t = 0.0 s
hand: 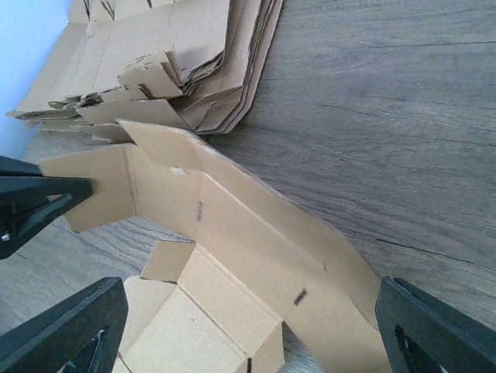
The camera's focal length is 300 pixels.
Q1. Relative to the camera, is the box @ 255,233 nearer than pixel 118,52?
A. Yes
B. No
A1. A. Yes

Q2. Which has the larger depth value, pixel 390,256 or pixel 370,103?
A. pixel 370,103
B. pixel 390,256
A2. A. pixel 370,103

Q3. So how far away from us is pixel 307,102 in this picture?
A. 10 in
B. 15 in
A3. B. 15 in

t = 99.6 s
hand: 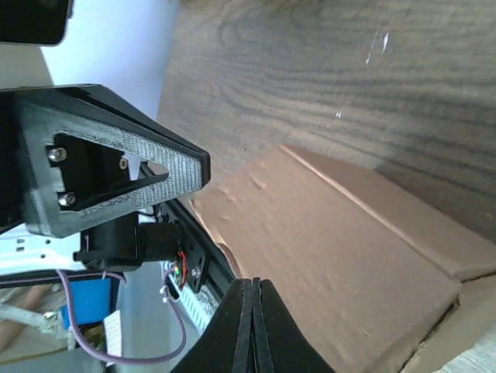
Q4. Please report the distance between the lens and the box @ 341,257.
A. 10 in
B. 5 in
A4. B. 5 in

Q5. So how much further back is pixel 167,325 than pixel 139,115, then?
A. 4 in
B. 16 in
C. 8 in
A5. B. 16 in

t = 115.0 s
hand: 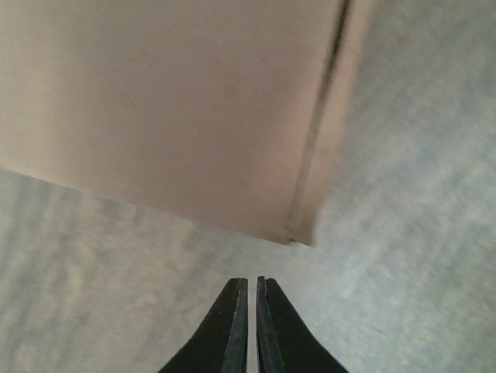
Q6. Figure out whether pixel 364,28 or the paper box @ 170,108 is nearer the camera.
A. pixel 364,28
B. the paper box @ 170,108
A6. A. pixel 364,28

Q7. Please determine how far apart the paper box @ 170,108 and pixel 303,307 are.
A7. 5 in

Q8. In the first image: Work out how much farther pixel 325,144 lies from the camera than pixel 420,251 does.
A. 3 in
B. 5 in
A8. A. 3 in

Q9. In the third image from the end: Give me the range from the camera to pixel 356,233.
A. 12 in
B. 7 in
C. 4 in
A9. A. 12 in

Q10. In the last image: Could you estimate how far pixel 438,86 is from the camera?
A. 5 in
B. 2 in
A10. A. 5 in

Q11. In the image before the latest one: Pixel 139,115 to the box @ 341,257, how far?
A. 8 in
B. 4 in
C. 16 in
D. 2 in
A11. B. 4 in

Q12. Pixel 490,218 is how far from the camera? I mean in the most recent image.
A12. 5 in

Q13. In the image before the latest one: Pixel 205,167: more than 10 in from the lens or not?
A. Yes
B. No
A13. B. No

